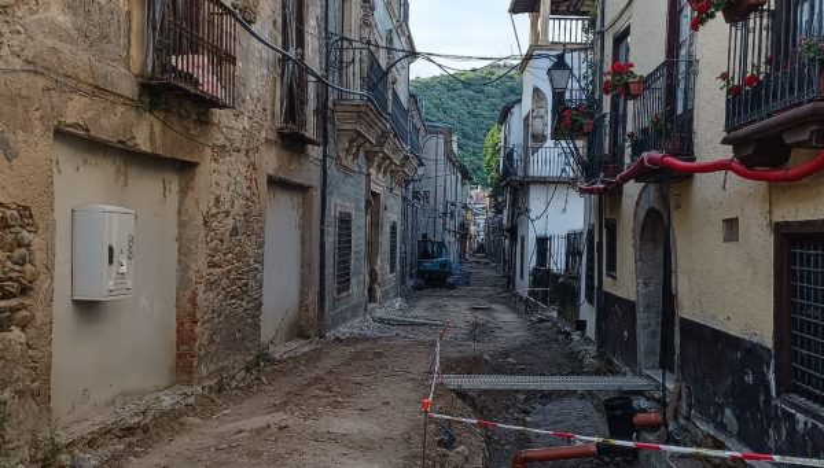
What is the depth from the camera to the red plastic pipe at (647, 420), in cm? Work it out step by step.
Opposite edges: (632, 420), (662, 419)
Actual size across the view ≈ 28.3 cm
Apparent size = √((662 − 632)² + (420 − 419)²) = 30 px
Focal length ≈ 790 px
Depth = focal length × actual size ÷ apparent size = 790 × 28.3 ÷ 30 = 745.2 cm
